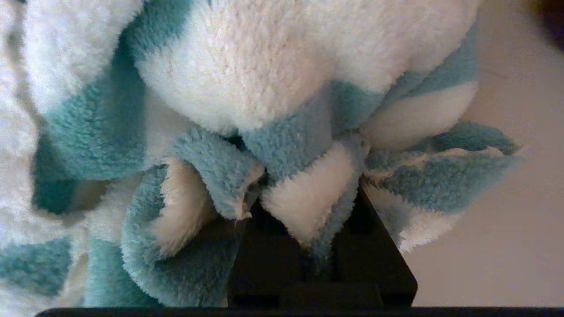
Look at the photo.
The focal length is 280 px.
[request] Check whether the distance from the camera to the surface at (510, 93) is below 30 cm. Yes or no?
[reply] yes
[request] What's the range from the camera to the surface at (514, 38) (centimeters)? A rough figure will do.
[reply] About 14 cm from the camera.
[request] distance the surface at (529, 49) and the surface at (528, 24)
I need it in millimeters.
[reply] Best guess: 13 mm.
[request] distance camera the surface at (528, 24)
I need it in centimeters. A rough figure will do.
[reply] I'd say 14 cm.
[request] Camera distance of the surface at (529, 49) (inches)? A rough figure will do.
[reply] The depth is 5 in.
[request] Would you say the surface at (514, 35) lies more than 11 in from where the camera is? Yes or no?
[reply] no
